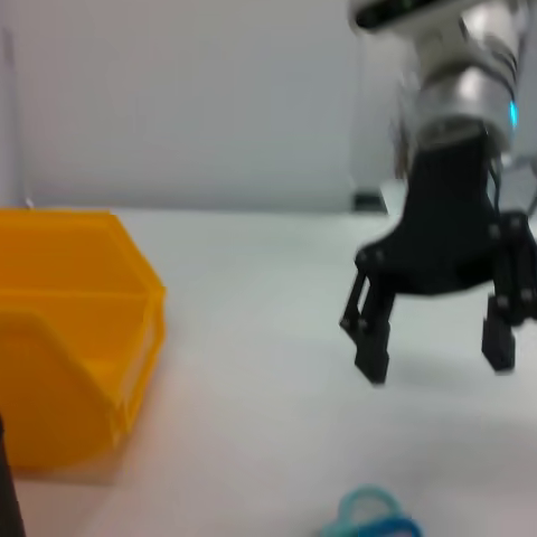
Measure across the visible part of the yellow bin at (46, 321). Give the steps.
True size ≈ 17.1 cm
Edges: (46, 212), (46, 469)
Size in the image = 469 - 212 = 257 px
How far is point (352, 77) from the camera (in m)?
0.76
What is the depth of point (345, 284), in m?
0.63
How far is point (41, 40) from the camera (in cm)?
76.2
